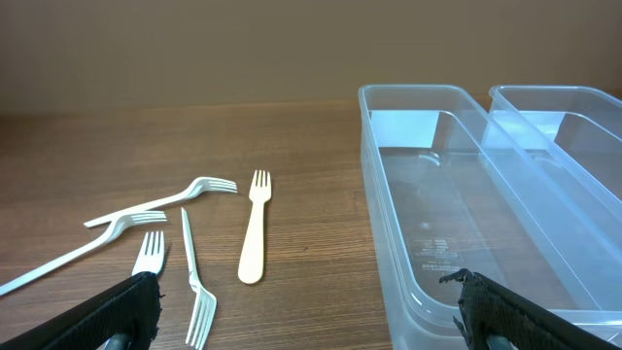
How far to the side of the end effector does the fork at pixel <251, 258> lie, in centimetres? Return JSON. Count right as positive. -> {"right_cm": -5.9}
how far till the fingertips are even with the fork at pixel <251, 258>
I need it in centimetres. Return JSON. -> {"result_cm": 16.9}
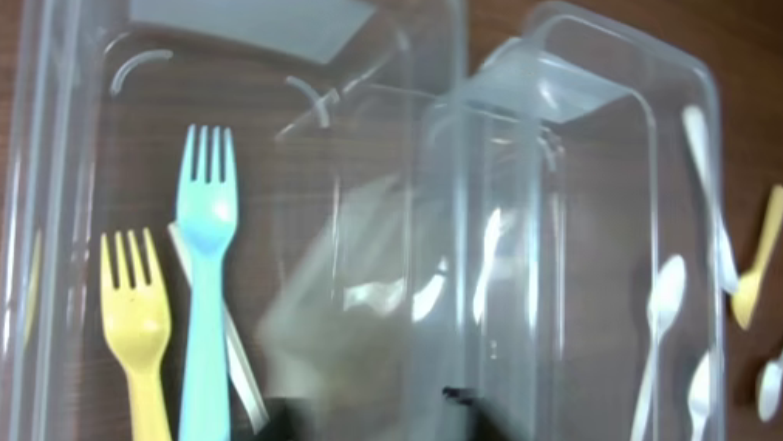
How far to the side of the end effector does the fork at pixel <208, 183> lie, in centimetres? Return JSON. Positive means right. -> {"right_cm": -7.9}
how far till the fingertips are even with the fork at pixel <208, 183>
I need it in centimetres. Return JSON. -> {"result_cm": 14.2}
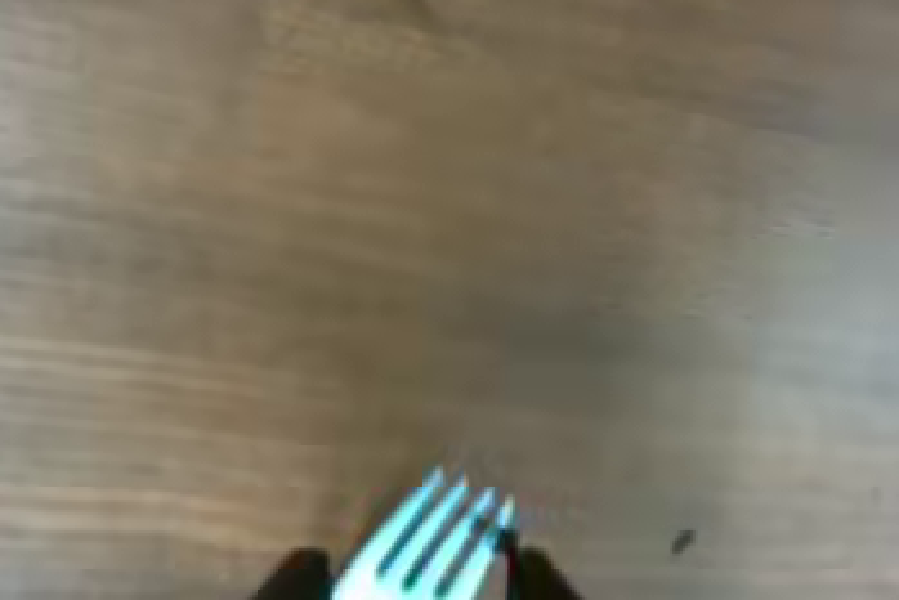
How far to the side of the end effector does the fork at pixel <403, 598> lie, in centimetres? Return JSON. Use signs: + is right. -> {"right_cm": -0.3}
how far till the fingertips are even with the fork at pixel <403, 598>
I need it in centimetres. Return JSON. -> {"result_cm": 4.2}
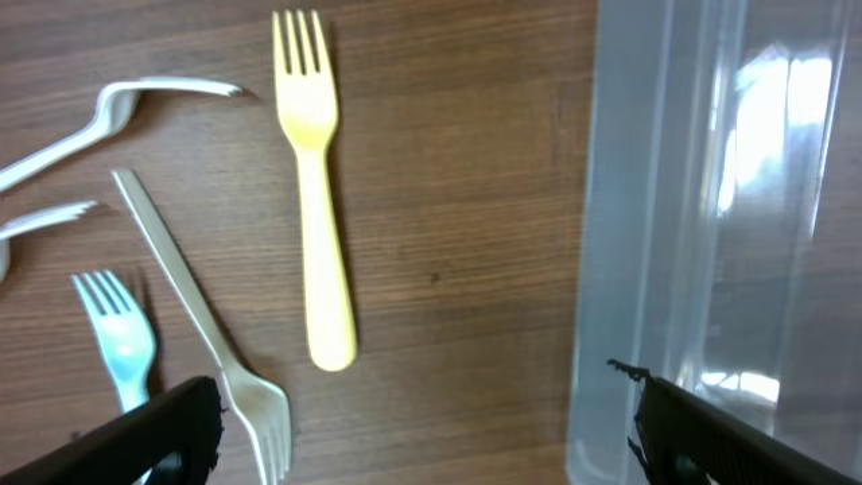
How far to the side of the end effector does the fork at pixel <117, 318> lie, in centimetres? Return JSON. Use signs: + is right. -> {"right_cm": -15.1}
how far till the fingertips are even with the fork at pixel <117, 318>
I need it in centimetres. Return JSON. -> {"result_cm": 10.0}
